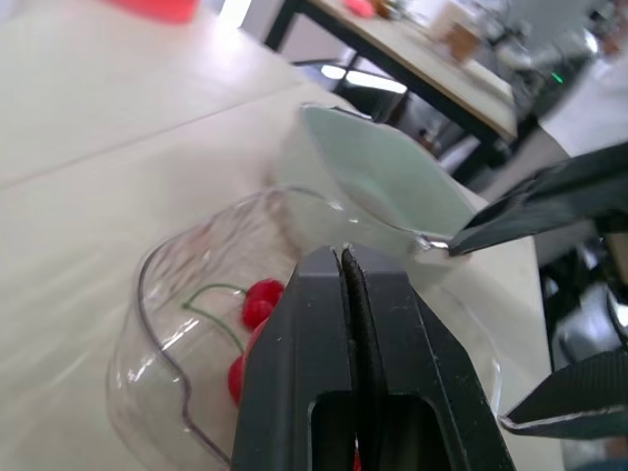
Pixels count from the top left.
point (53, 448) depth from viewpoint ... 168 millimeters
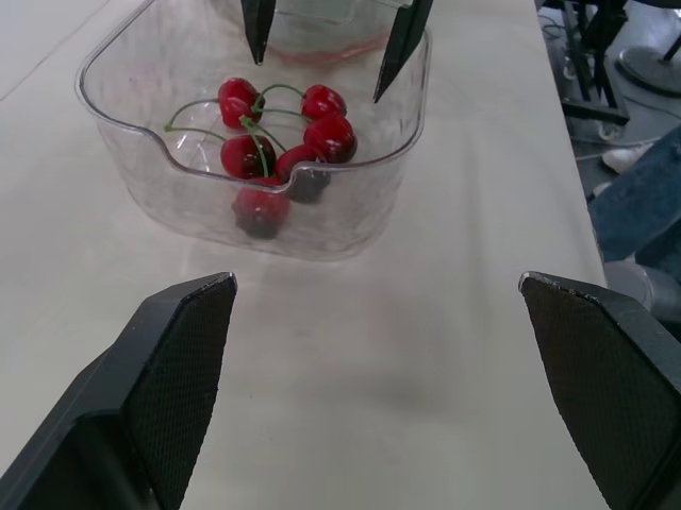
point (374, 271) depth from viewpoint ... 234 millimeters
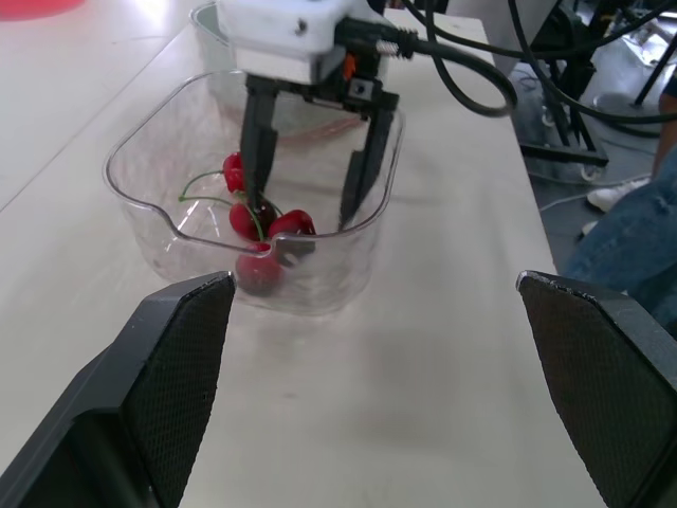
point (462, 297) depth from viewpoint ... 268 millimeters
